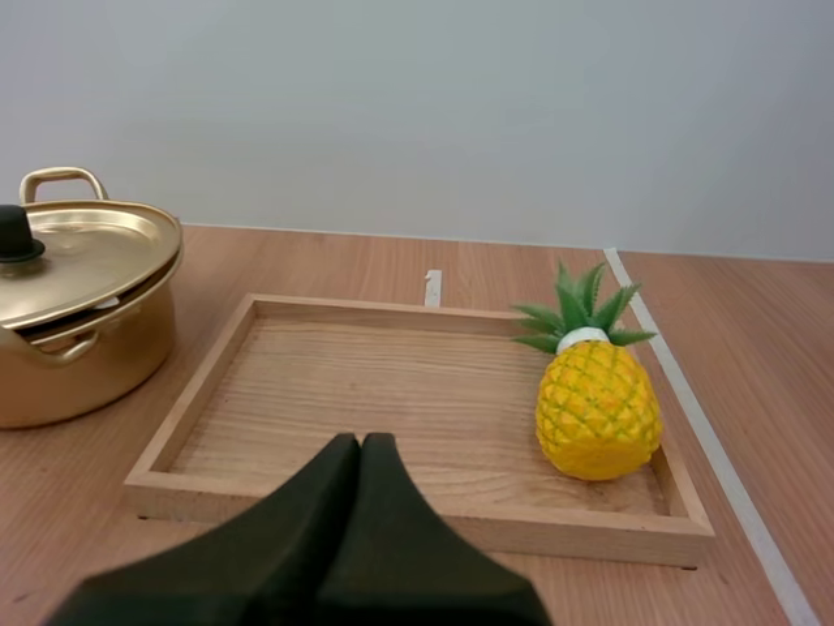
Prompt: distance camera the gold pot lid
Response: 288 millimeters

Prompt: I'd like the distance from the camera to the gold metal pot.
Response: 247 millimeters

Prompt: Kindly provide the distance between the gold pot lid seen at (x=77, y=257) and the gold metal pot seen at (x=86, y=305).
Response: 60 millimeters

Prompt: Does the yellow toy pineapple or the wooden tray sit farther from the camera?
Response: the wooden tray

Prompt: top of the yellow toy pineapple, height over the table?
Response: 68 millimeters

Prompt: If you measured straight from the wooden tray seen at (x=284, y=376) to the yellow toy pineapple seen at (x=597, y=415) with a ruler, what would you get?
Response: 184 millimeters

